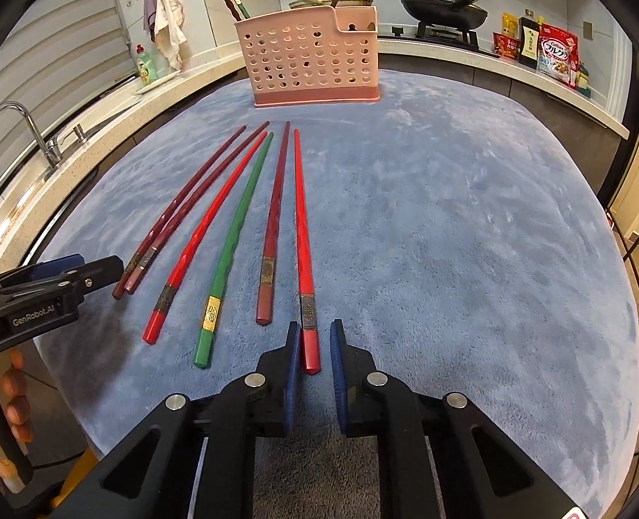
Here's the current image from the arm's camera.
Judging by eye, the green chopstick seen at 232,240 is 16.4 cm from the camera.
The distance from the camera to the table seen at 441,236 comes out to 15.1 cm.
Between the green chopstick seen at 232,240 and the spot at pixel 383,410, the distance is 13.7 cm.
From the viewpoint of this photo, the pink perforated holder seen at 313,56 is 25.9 cm away.
